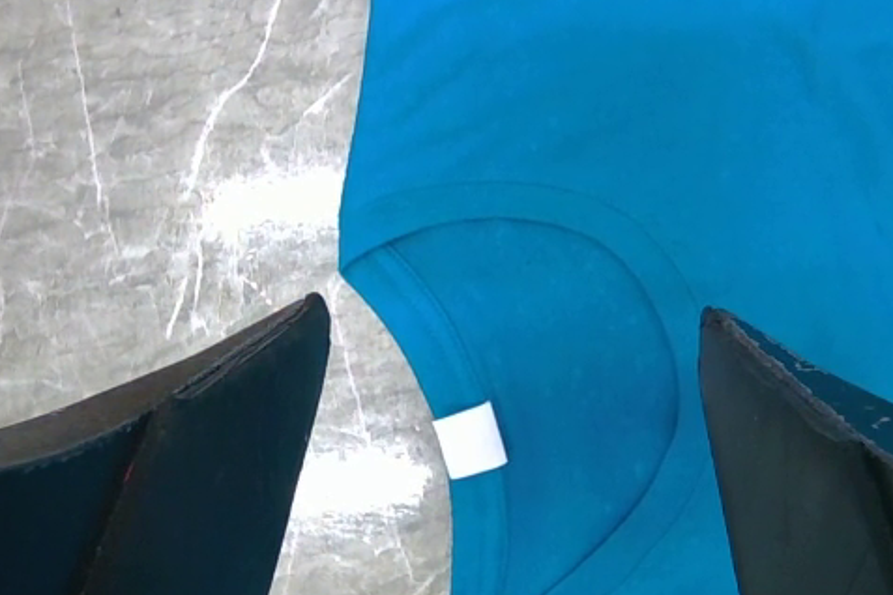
In the frame, the white label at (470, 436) relative to the teal-blue t-shirt at (777, 53) is on the left.
The white label is the target; the vertical direction the teal-blue t-shirt at (777, 53) needs to travel in the image is down.
